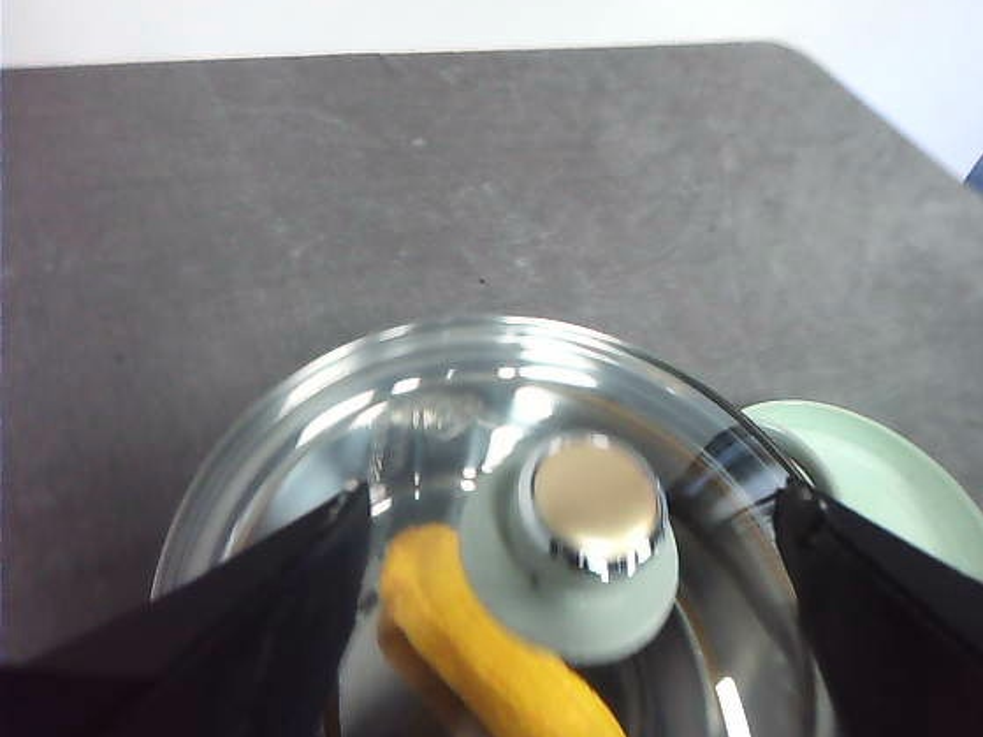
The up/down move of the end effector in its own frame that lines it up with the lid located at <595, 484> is 5 cm down.
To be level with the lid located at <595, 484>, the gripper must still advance 9 cm.
